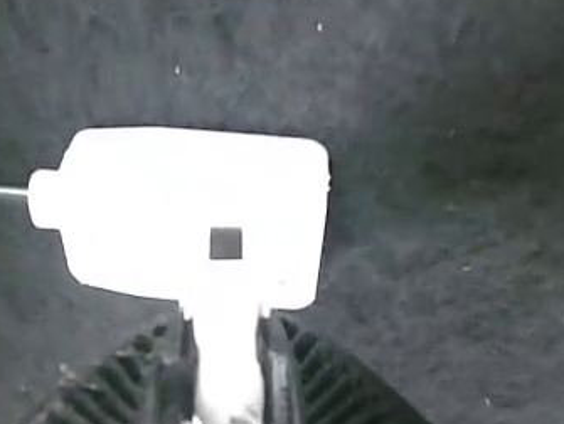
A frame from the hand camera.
Operator: What distance is there between the spot at pixel (37,150) and the white outlet socket at (192,231), in mm?
Robot: 35 mm
Operator: Distance of the white outlet socket at (192,231) from the lens, in mm?
Robot: 138 mm
Operator: Of the spot at pixel (140,69) and the spot at pixel (384,308), which lies nearer to the camera?
Robot: the spot at pixel (140,69)
Operator: Is the spot at pixel (12,374) nearer to the point the photo was taken from than the spot at pixel (37,150)?
Robot: nope
Operator: Which is the far one, the spot at pixel (322,34) or the spot at pixel (512,369)?
Robot: the spot at pixel (512,369)
Operator: The spot at pixel (12,113) is how far from the spot at pixel (512,369), in mm?
Robot: 121 mm
